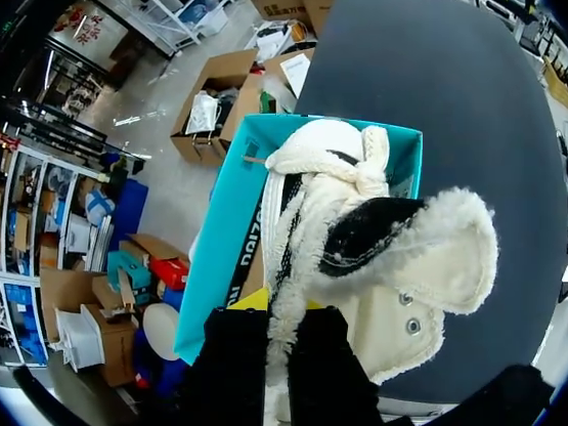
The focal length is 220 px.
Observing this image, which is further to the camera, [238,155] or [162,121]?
[162,121]

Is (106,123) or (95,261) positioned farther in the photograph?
(106,123)

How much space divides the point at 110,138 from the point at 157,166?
1779 mm

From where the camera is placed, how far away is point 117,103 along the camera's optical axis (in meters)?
2.592

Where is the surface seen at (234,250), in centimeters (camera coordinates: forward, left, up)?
(30.5, 7.1, -5.4)

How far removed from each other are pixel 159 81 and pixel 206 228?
3.035 metres

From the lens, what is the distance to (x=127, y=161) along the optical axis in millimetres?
1857

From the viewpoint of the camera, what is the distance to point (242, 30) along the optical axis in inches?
68.96

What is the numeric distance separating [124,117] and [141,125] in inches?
31.84

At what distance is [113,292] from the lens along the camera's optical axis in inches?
41.43

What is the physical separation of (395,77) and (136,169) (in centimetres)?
236.9

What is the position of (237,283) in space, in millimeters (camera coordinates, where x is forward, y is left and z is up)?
(328, 73, -112)

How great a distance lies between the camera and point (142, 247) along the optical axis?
1.255 m

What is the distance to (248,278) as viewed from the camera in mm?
347

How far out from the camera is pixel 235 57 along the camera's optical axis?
3.664 ft

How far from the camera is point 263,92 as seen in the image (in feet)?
2.645

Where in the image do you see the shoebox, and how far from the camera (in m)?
(219, 246), 0.279 m

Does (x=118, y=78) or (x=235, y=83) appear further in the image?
(x=118, y=78)
